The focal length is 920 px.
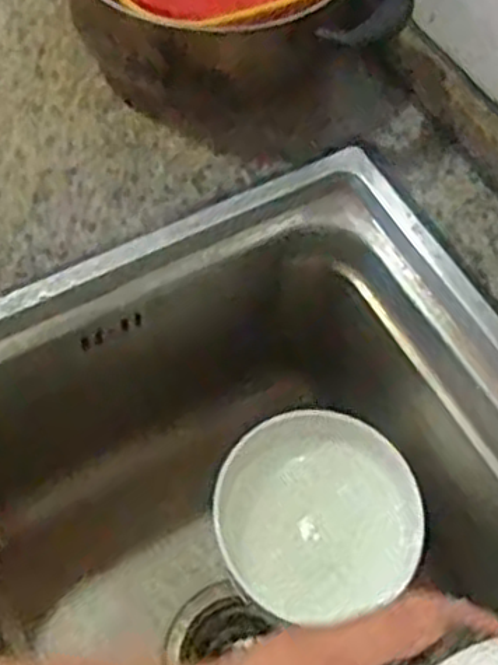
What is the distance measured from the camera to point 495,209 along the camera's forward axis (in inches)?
27.17

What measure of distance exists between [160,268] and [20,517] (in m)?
0.268

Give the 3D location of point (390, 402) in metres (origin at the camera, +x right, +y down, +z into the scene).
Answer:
(0.120, 0.056, 0.793)

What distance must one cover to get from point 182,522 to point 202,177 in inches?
11.75

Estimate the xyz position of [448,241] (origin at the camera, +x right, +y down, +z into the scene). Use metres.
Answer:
(0.147, -0.067, 0.674)

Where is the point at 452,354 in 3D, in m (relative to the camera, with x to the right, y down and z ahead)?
(0.146, 0.014, 0.667)

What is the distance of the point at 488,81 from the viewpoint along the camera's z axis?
0.668 meters

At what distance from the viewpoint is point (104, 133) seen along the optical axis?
2.316ft

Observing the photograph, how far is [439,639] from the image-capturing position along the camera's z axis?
387mm

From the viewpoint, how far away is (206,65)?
648 millimetres

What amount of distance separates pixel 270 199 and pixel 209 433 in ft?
0.798

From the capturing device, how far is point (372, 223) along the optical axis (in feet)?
2.246

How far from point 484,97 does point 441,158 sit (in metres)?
0.059

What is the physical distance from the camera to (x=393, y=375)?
790 mm

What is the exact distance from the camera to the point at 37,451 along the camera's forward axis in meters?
0.814

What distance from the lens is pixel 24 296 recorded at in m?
0.630
